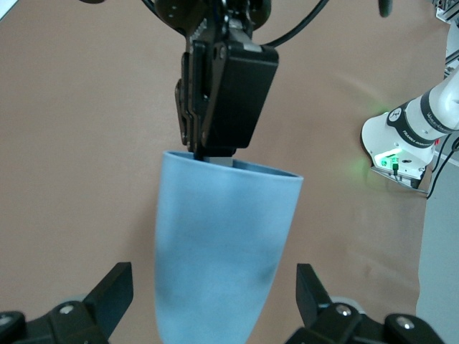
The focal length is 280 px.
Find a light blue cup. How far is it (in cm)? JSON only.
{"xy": [224, 218], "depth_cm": 13.8}
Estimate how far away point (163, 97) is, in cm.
68.0
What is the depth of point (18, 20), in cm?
63.6
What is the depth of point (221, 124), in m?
0.166
